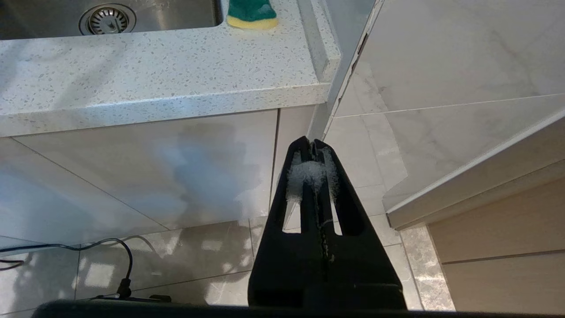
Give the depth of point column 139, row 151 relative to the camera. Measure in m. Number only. 0.398
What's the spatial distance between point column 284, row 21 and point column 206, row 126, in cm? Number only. 15.9
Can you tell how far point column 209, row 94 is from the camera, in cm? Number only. 29.0
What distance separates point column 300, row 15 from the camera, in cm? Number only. 33.4
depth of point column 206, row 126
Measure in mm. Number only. 366
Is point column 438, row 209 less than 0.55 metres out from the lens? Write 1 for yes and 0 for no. 0
